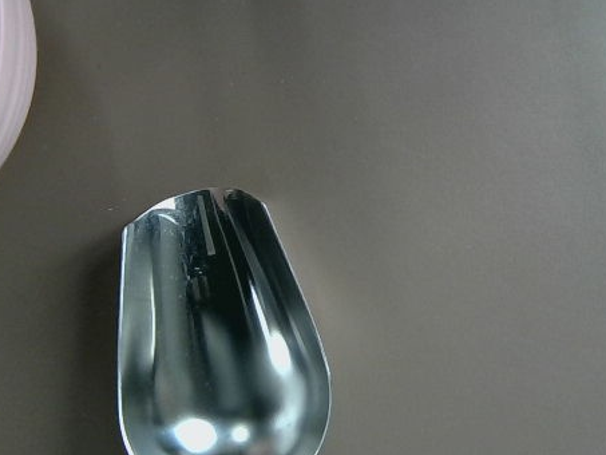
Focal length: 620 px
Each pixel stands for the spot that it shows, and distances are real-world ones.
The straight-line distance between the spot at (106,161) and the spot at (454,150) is 178 mm.
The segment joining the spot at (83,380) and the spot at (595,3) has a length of 329 mm.
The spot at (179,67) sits 317 mm from the camera.
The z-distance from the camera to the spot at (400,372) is 324 mm.
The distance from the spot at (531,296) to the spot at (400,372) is 79 mm.
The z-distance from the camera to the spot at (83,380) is 332 mm.
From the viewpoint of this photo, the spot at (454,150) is 314 mm away.
